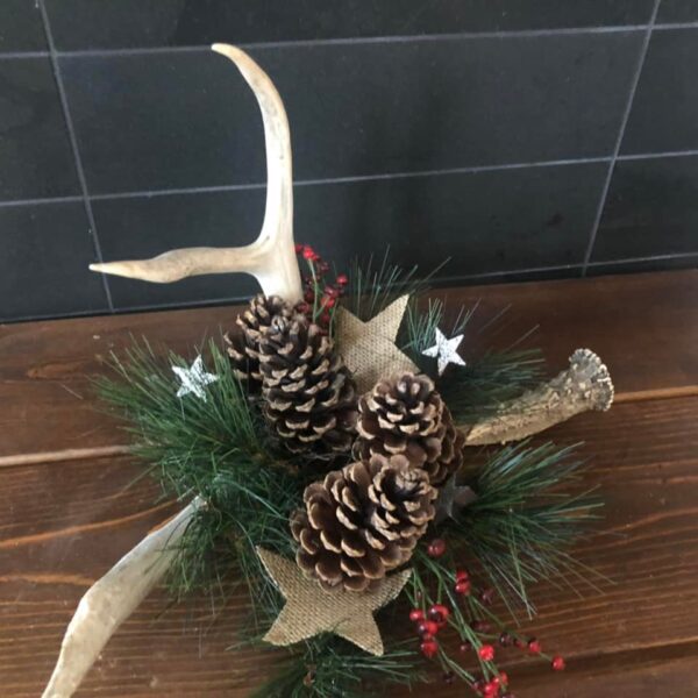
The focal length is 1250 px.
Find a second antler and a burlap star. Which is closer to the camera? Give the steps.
Second antler: at (548, 403), depth ≈ 88.8 cm
Burlap star: at (326, 606), depth ≈ 73.7 cm
Depths: 73.7 < 88.8
Answer: burlap star
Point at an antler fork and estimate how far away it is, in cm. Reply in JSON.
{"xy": [276, 212], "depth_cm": 84.4}
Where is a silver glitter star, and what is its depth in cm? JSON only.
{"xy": [444, 350], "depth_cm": 83.0}
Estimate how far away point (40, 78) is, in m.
0.891
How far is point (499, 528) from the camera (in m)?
0.784
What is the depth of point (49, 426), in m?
0.909
